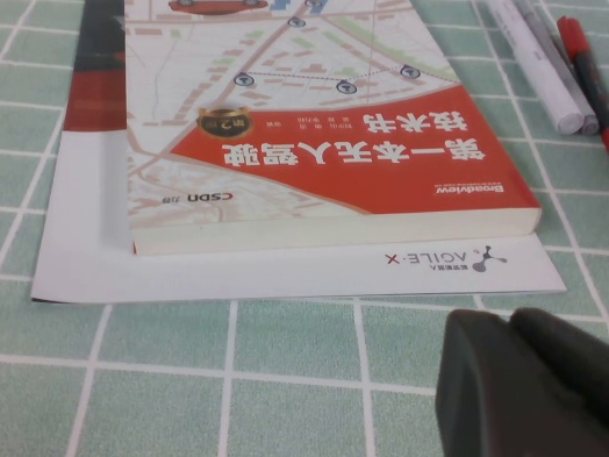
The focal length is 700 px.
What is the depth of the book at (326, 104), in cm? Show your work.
Physical size ≈ 18.4 cm
Edges: (127, 110), (471, 101)
Size in the image = √((471 − 127)² + (110 − 101)²) = 344 px
Distance from the camera = focal length × physical size / size in the image = 700 × 18.4 / 344 = 37.4 cm
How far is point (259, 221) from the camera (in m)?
0.306
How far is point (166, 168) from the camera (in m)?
0.340
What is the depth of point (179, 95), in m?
0.390
